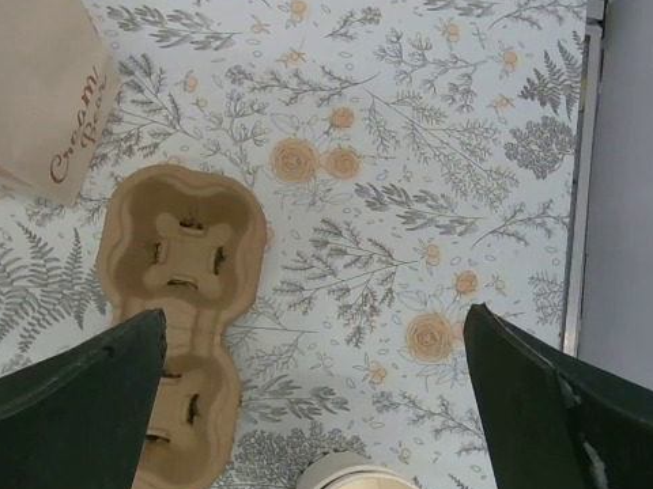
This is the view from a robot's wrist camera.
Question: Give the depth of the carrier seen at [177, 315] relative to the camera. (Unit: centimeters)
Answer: about 34.5 centimeters

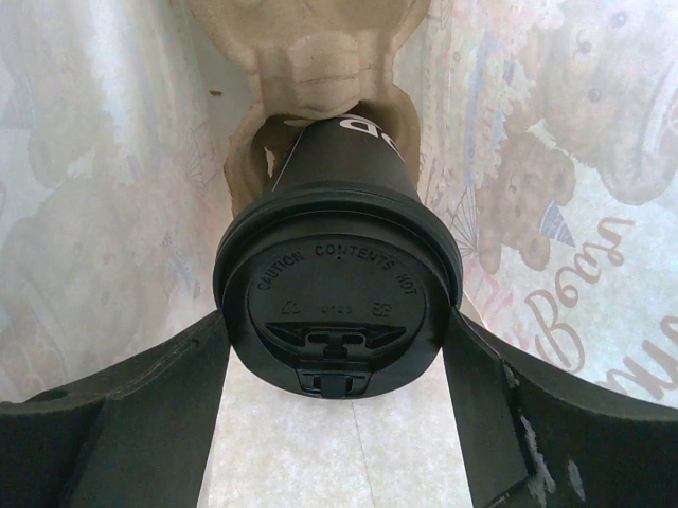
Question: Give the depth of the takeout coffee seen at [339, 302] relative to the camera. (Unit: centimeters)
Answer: about 12.5 centimeters

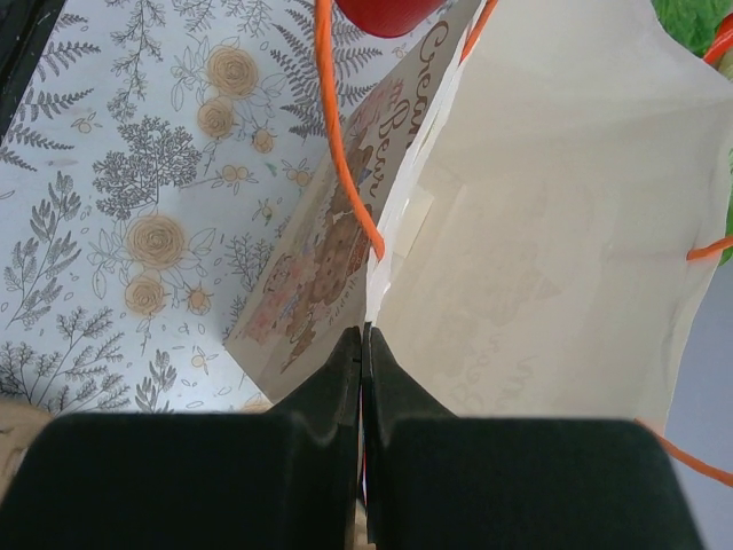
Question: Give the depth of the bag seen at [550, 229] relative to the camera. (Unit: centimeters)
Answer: about 24.7 centimeters

